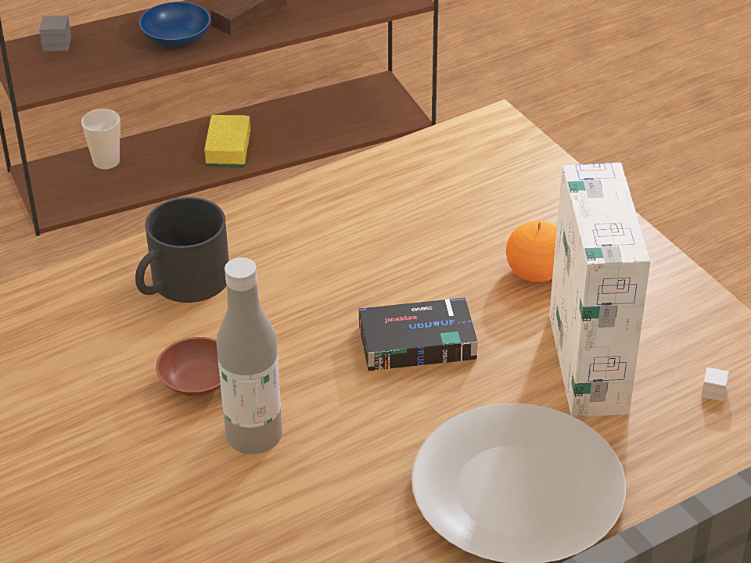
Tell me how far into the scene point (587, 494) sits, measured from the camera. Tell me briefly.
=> Looks like 1.64 metres.
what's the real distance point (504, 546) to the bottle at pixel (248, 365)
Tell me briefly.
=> That's roughly 0.31 metres.
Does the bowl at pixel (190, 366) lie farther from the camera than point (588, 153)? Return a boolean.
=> false
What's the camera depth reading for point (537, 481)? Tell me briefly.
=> Point (537, 481) sits about 1.66 metres away.
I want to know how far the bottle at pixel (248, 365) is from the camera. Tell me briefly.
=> It's 1.61 metres away.
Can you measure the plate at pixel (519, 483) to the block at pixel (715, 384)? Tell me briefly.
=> About 0.25 metres, straight-line.
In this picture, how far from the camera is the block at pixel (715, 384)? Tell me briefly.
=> Roughly 1.74 metres from the viewpoint.
